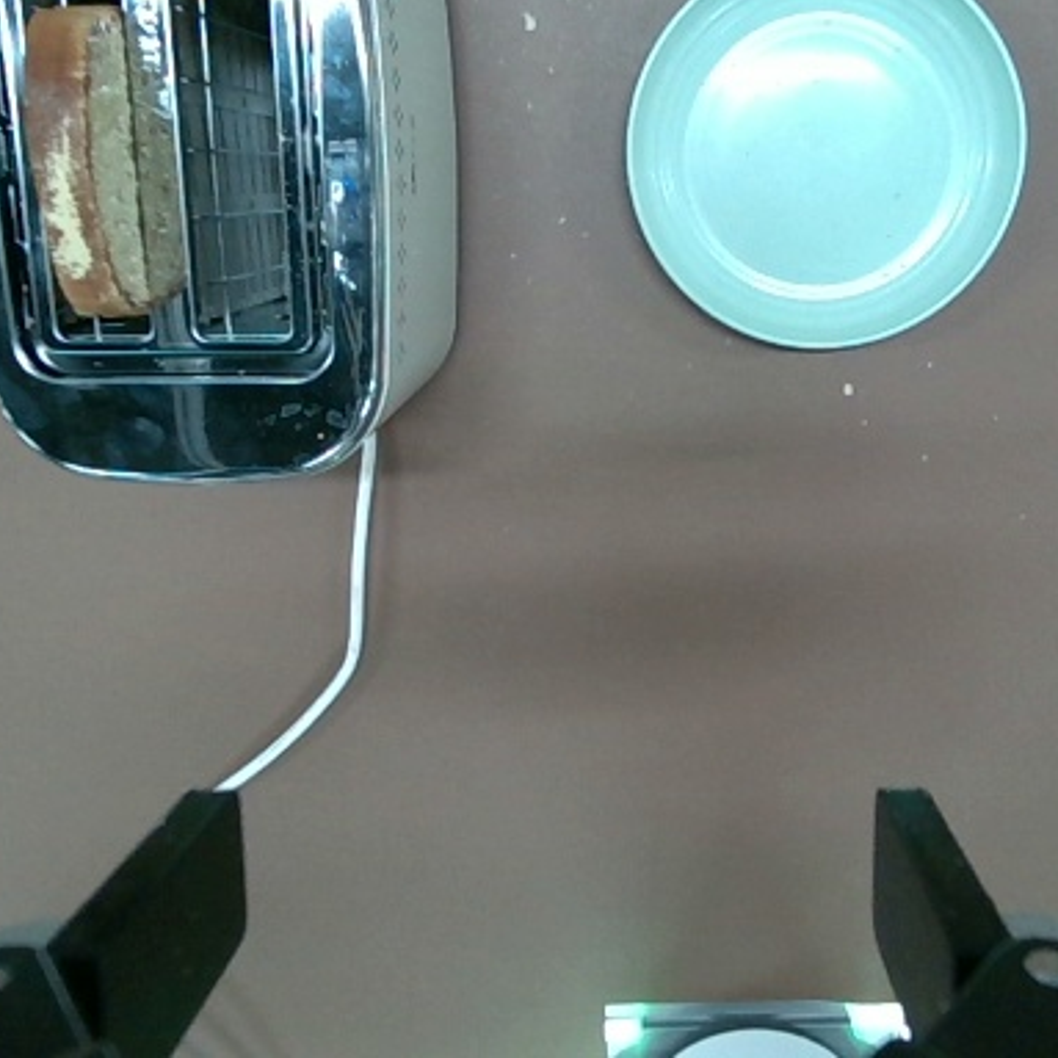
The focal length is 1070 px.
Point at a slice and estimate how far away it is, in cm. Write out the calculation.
Position in the image: (98, 120)
Opposite edges: (86, 7), (116, 315)
Size in pixels = √((116 − 86)² + (315 − 7)²) = 309 px
True size ≈ 10.0 cm
Distance from the camera = focal length × true size / size in pixels = 1070 × 10.0 / 309 = 34.6 cm
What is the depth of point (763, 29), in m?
0.532
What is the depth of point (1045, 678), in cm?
61.4
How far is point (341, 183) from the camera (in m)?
0.381
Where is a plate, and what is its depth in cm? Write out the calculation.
Position in the image: (827, 125)
Opposite edges: (628, 143), (1026, 143)
Size in pixels = 1026 − 628 = 398 px
True size ≈ 19.9 cm
Distance from the camera = focal length × true size / size in pixels = 1070 × 19.9 / 398 = 53.5 cm
